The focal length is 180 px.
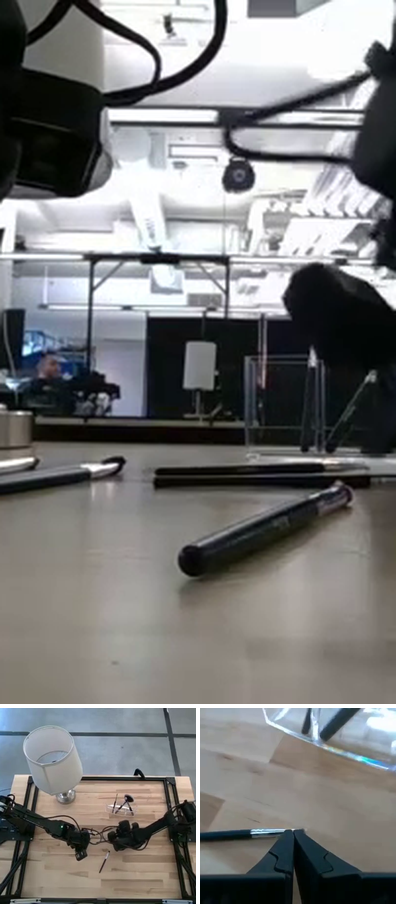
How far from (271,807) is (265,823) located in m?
0.01

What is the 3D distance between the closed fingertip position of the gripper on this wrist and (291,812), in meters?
0.02

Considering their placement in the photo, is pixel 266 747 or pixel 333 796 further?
pixel 266 747

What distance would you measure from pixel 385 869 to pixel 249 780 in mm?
114

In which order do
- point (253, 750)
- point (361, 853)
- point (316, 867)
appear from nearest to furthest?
1. point (316, 867)
2. point (361, 853)
3. point (253, 750)

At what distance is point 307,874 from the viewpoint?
0.245ft

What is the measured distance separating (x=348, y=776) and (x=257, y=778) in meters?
0.07

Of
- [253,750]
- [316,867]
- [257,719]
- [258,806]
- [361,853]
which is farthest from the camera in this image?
[257,719]

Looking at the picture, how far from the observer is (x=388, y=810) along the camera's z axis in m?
0.12

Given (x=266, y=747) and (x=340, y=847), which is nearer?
(x=340, y=847)

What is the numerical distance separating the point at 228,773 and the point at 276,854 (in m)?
0.11

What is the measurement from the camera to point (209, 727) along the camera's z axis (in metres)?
0.18

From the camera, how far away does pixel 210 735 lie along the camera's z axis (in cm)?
17.6

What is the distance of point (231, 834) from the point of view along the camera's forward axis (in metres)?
0.12

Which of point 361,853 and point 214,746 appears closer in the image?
point 361,853

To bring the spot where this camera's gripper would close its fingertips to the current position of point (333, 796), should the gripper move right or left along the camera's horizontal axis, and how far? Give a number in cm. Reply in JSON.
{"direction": "right", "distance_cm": 2.7}

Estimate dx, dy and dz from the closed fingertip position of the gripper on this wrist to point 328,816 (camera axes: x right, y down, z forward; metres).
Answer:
(0.022, -0.011, 0.015)

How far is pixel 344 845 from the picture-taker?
115mm

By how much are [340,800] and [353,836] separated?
1.07 inches

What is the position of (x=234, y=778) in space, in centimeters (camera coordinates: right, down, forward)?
(-5.5, -2.4, 14.6)

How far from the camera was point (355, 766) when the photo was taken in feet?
0.47

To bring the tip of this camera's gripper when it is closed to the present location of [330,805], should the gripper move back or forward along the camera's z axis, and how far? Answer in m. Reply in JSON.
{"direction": "forward", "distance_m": 0.019}

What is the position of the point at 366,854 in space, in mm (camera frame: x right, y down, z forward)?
(41, 29, 112)

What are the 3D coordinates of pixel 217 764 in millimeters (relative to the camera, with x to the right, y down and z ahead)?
(-75, -39, 156)

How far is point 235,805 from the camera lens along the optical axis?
13.4cm

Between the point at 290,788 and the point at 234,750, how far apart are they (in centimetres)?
7.2

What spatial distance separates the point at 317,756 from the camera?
151 mm
